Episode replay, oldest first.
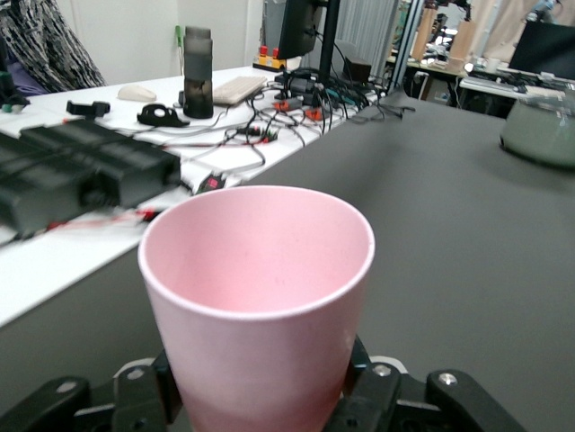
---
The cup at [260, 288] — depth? Roughly 15.5 cm
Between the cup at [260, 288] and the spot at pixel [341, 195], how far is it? Roughly 49.7 cm
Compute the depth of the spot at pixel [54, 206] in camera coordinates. Roughly 44.7 cm
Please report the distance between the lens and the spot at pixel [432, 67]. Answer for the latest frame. Roughly 272.5 cm
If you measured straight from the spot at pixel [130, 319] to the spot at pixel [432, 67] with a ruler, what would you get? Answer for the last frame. Roughly 299.9 cm
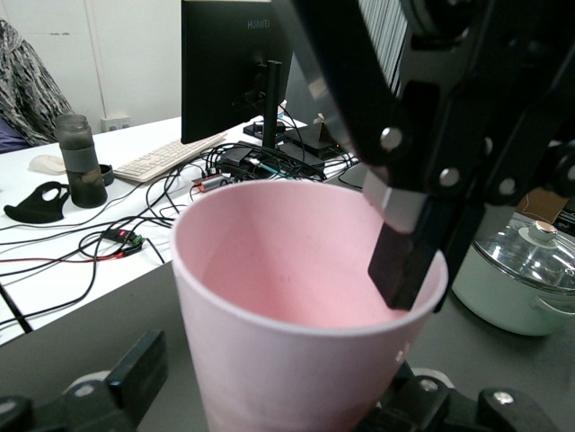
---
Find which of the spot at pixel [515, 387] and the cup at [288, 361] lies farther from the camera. The spot at pixel [515, 387]
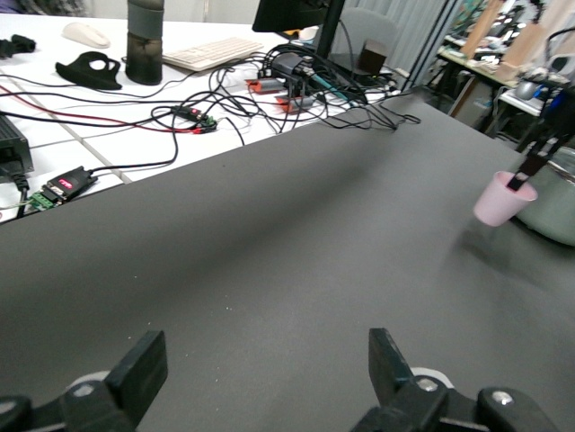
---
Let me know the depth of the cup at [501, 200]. Roughly 64.1 cm
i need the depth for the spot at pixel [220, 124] Roughly 73.8 cm
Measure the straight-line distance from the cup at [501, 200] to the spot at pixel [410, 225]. Roughly 17.5 cm
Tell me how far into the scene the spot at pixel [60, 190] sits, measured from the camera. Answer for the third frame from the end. Roughly 44.7 cm
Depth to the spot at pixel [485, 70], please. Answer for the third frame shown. Roughly 240.2 cm
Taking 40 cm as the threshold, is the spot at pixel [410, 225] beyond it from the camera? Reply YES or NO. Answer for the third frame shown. YES
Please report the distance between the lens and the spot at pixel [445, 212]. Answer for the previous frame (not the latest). Roughly 10.3 cm
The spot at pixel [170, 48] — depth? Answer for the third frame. Roughly 98.4 cm
